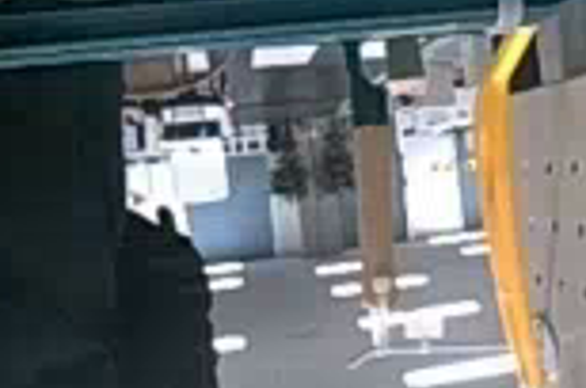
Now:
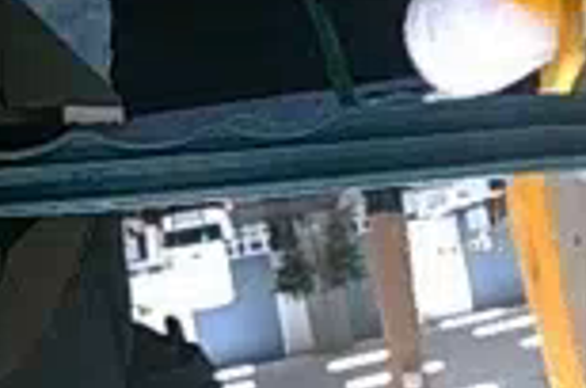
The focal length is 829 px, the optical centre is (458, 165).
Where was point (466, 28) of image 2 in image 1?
moved
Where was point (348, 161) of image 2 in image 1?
moved
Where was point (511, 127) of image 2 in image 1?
moved
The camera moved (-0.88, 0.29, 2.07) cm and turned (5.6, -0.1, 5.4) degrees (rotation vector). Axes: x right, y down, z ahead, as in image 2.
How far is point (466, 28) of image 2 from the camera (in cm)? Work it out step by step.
Same point in image 1: it moved, so can't triangulate
Depth: about 21.3 cm
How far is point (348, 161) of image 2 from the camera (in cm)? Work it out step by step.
Same point in image 1: it moved, so can't triangulate
Depth: about 14.2 cm
